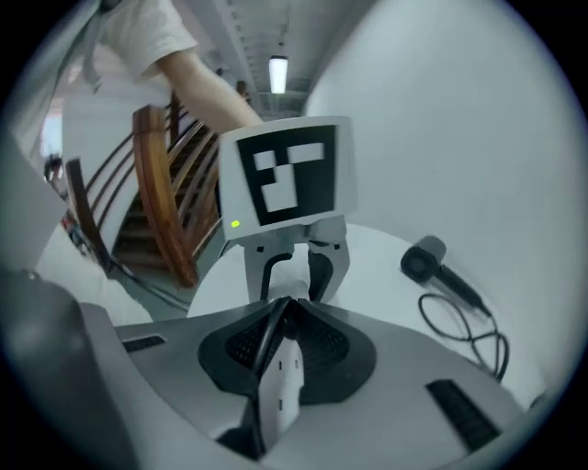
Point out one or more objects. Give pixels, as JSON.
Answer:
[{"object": "black hair dryer", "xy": [424, 260]}, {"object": "wooden stair railing", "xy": [162, 202]}]

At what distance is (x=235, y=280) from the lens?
0.699 ft

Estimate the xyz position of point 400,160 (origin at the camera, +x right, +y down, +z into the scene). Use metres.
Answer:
(0.418, -0.294, 0.436)

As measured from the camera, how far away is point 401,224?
0.458 m

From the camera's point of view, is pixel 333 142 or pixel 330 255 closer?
pixel 333 142

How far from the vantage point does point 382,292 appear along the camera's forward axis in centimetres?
19.4

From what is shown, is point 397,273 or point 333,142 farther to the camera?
point 397,273

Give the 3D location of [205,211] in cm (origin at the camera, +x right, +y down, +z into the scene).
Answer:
(-105.9, -26.5, 147.0)

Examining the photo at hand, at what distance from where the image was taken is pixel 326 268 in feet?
0.493

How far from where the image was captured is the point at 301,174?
0.237ft

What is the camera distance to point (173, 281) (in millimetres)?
1119

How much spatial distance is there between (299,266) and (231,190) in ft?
0.659

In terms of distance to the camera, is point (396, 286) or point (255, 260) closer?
point (255, 260)

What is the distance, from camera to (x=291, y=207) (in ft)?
0.268

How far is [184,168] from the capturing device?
0.922 metres

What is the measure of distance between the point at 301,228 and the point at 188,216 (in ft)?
5.138

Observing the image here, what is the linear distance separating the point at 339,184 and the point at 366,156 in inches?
31.32
